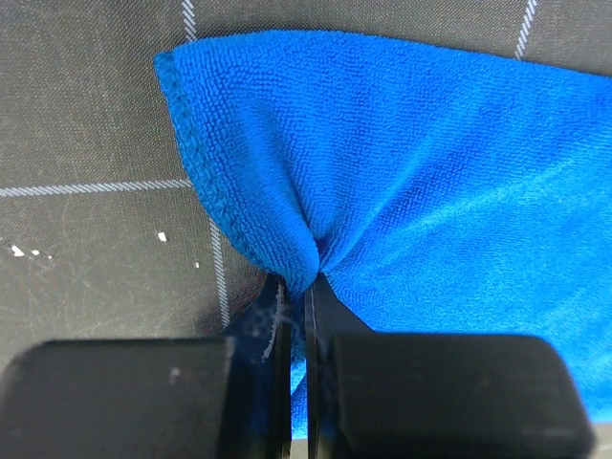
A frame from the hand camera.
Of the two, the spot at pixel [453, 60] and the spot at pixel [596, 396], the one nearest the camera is the spot at pixel [453, 60].
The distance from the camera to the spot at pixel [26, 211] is 125 millimeters.
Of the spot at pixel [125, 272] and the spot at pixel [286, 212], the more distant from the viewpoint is the spot at pixel [125, 272].
